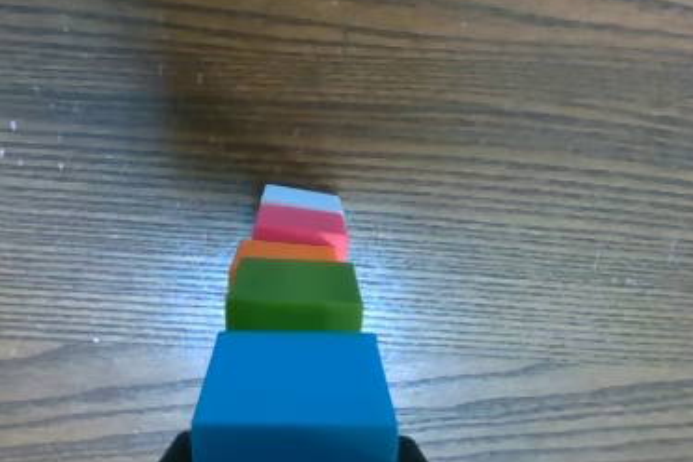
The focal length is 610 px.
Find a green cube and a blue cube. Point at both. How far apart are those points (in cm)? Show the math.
Green cube: pixel (289, 295), depth ≈ 12.0 cm
Blue cube: pixel (293, 420), depth ≈ 7.7 cm
Offset in the image plane ≈ 1.5 cm
Depth offset = 12.0 - 7.7 = 4.3 cm
Distance = √(offset in the image plane² + depth offset²) = √(1.5² + 4.3²) = 4.6 cm
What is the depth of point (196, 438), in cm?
7.6
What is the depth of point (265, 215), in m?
0.177
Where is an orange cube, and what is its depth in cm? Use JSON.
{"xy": [306, 250], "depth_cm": 14.7}
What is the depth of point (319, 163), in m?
0.209
